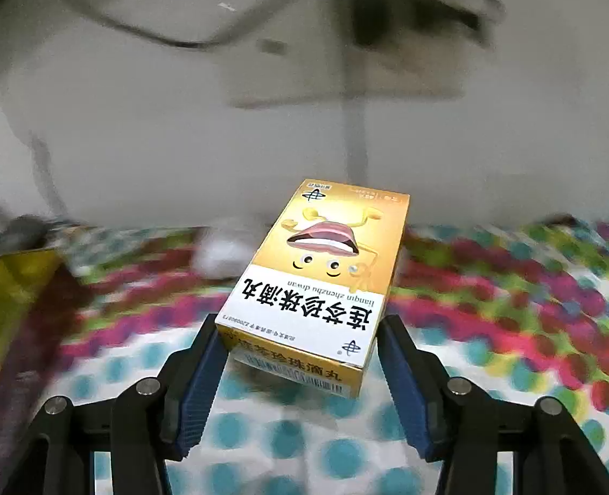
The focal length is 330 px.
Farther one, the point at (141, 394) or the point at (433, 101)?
point at (433, 101)

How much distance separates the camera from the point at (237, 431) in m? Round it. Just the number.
0.17

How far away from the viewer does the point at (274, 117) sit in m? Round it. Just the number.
0.24

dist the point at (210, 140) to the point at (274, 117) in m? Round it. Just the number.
0.06

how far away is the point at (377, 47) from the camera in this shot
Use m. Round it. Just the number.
0.18

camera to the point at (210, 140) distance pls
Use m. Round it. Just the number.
0.26

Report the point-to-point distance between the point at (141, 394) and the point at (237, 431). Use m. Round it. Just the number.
0.12

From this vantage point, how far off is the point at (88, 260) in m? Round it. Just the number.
0.32

